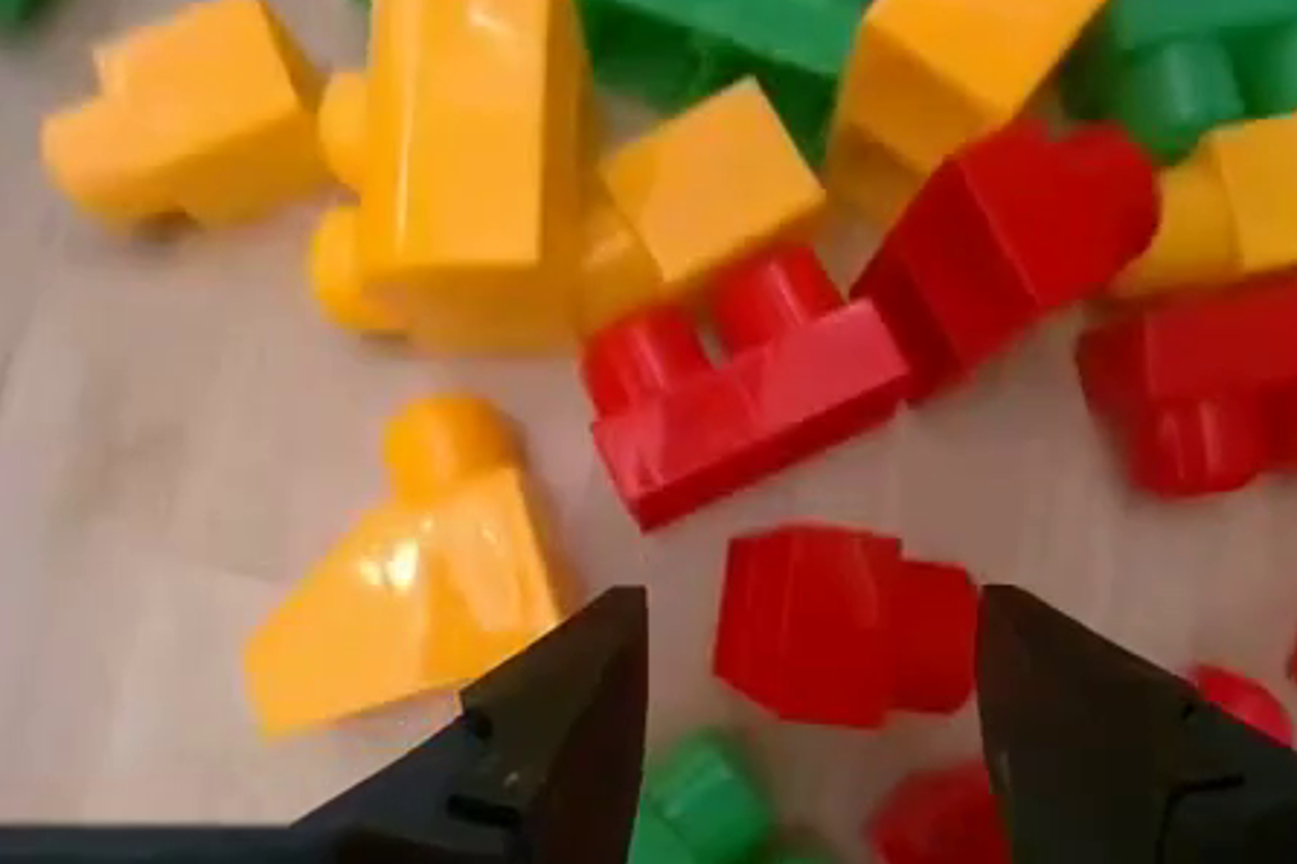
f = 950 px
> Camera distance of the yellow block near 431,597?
180 mm
